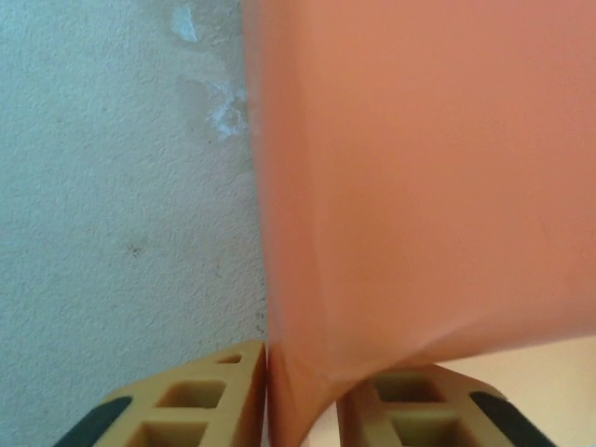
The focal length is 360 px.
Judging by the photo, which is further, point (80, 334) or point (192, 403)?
point (80, 334)

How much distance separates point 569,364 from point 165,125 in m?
0.161

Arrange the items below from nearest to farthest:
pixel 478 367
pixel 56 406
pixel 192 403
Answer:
pixel 192 403 → pixel 56 406 → pixel 478 367

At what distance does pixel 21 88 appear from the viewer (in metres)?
0.103

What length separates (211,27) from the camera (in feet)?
0.376

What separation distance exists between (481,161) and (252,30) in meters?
0.088

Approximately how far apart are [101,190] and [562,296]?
0.529ft

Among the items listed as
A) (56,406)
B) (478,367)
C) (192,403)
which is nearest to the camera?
(192,403)

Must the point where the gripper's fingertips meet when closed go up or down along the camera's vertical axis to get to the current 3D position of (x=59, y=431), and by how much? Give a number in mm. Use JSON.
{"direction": "down", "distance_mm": 23}

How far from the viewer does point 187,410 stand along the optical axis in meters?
0.060

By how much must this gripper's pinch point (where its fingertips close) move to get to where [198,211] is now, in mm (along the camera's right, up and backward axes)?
(-30, 37, -16)

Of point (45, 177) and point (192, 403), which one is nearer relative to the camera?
point (192, 403)

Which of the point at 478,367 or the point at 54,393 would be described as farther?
the point at 478,367

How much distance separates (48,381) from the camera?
0.098 m

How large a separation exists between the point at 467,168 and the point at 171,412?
0.367 feet

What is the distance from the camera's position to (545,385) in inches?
4.96

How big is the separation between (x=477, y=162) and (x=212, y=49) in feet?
0.311

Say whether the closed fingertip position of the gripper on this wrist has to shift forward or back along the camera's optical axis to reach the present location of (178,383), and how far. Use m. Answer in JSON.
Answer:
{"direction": "back", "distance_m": 0.023}

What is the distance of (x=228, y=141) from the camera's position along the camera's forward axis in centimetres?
11.3

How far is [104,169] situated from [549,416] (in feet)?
0.549

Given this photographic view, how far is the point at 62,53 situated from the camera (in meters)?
0.106

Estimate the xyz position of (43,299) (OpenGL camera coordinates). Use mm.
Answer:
(-70, -22, -100)

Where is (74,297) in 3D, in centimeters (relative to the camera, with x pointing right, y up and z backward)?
(-6.2, -2.1, -10.1)

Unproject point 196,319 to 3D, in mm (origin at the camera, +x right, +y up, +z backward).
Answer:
(-29, -29, -107)

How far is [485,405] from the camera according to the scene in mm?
60

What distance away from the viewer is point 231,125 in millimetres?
113

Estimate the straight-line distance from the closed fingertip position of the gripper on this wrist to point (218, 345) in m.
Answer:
0.027
